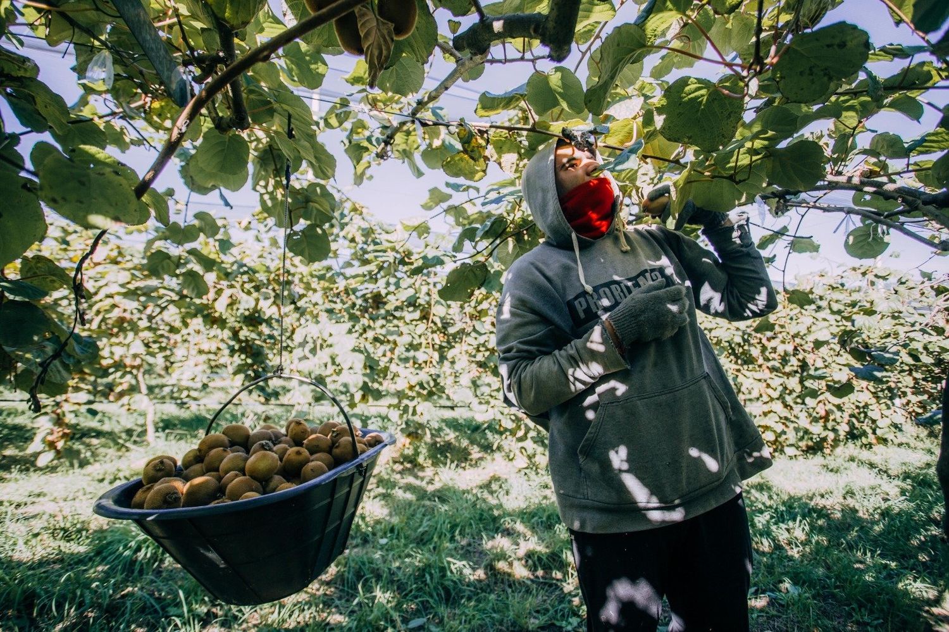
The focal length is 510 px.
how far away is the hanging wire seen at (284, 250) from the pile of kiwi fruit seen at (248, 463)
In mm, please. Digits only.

383

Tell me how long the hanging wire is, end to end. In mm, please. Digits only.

506

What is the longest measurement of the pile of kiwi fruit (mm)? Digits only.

447

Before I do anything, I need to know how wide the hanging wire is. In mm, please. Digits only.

4

